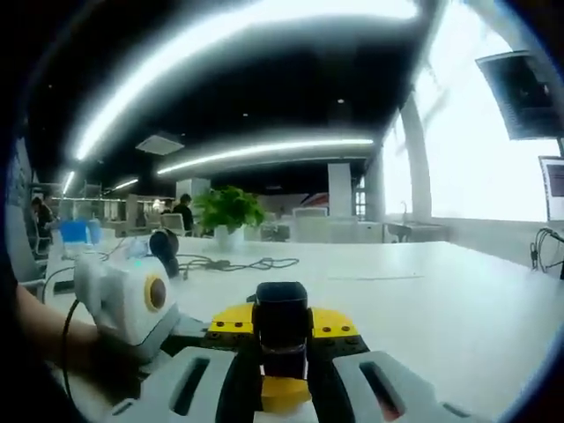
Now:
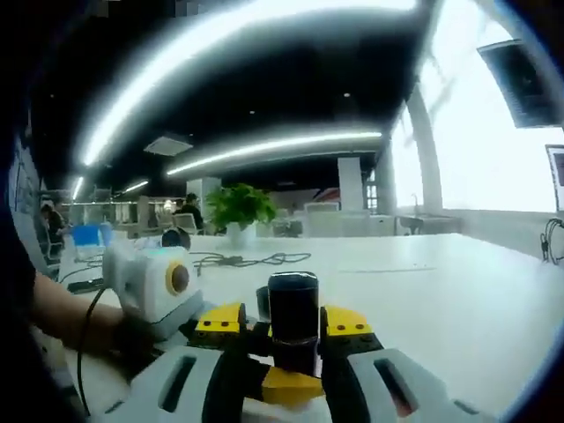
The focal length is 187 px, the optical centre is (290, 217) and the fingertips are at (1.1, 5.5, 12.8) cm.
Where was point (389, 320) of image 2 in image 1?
[377, 326]
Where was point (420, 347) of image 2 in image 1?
[409, 352]
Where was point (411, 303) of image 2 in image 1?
[399, 310]
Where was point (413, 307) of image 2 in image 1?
[402, 314]
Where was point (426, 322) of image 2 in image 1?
[415, 329]
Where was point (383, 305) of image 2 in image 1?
[372, 311]
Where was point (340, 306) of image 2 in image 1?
[326, 308]
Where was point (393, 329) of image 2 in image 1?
[382, 334]
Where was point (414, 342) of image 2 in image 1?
[403, 347]
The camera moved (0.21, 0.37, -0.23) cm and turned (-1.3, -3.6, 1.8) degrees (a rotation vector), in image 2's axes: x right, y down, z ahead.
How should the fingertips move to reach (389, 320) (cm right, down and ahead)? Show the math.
Match in image 1: (377, 326)
Lens distortion: too large to triangulate
Depth: about 22.9 cm
Right of the camera: about 15.3 cm
Down from the camera: about 16.0 cm
Offset = (right, down, depth) - fingertips = (15.3, 16.0, 22.9) - (1.1, 5.5, 12.8) = (14.2, 10.5, 10.1) cm
Between the fingers? no
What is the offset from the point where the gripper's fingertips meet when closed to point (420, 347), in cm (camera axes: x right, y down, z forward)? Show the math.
Match in image 1: (409, 352)
Lens distortion: too large to triangulate
Depth: about 14.6 cm
Right of the camera: about 16.3 cm
Down from the camera: about 16.2 cm
Offset = (right, down, depth) - fingertips = (16.3, 16.2, 14.6) - (1.1, 5.5, 12.8) = (15.2, 10.7, 1.8) cm
Between the fingers? no
